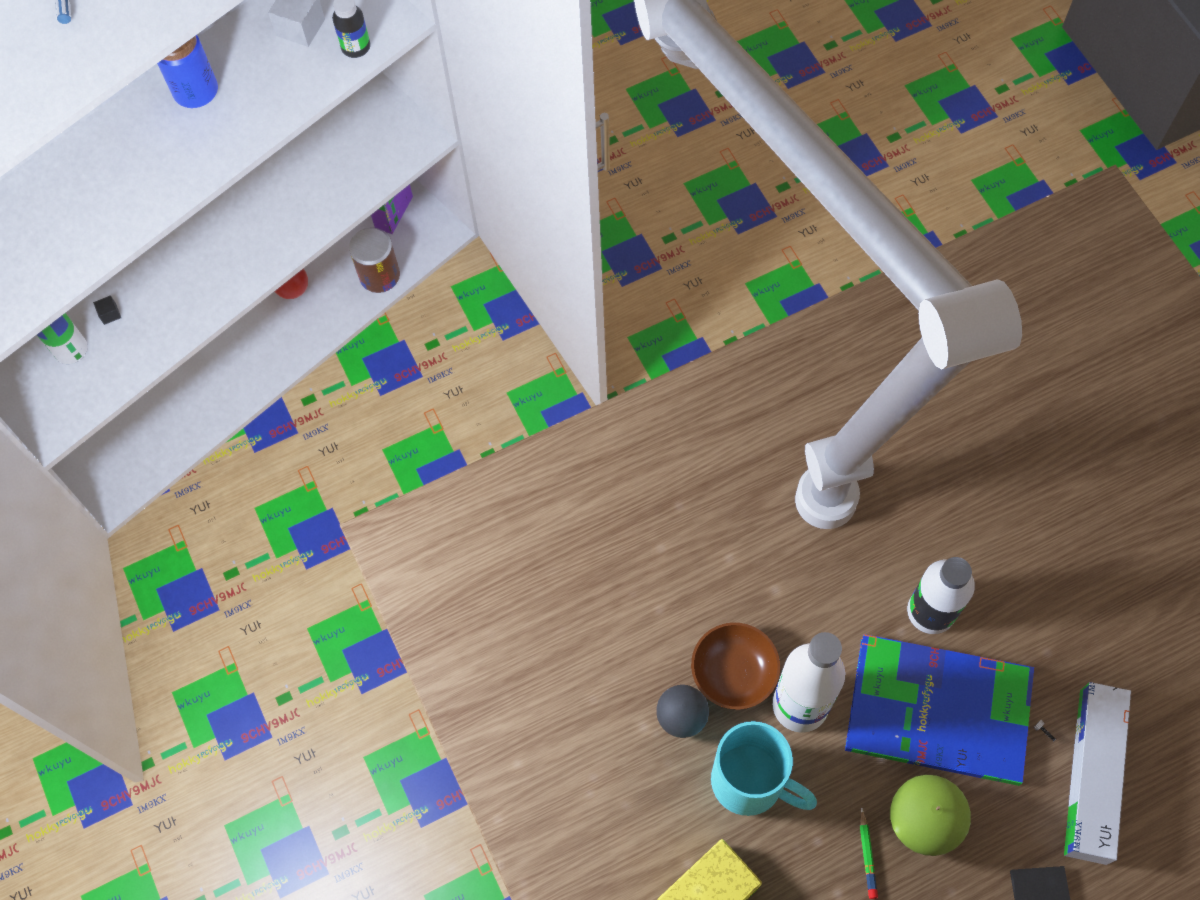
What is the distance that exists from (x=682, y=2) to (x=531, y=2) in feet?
1.400

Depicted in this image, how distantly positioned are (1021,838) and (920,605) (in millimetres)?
258

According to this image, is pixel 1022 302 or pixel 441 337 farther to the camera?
pixel 441 337

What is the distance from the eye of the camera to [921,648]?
1.620 metres

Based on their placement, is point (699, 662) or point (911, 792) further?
point (699, 662)

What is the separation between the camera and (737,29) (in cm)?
291.9

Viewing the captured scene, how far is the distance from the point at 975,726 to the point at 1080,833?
0.147 m

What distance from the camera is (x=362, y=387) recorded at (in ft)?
8.667

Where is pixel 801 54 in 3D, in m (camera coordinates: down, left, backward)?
(-0.759, -0.387, -2.893)

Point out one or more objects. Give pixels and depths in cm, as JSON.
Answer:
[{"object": "pencil", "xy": [868, 857], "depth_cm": 154.4}, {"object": "mug", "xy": [756, 771], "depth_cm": 158.5}]

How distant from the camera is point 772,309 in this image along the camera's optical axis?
2.683 m

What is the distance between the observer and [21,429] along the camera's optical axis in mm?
2284

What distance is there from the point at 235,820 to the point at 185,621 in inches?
13.47

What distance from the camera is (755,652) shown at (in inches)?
64.20

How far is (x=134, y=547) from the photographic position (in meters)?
2.536

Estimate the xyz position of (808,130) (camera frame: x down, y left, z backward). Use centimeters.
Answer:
(-26.2, -17.1, -123.5)

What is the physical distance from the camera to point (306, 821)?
2.355 m

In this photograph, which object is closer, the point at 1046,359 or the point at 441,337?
the point at 1046,359
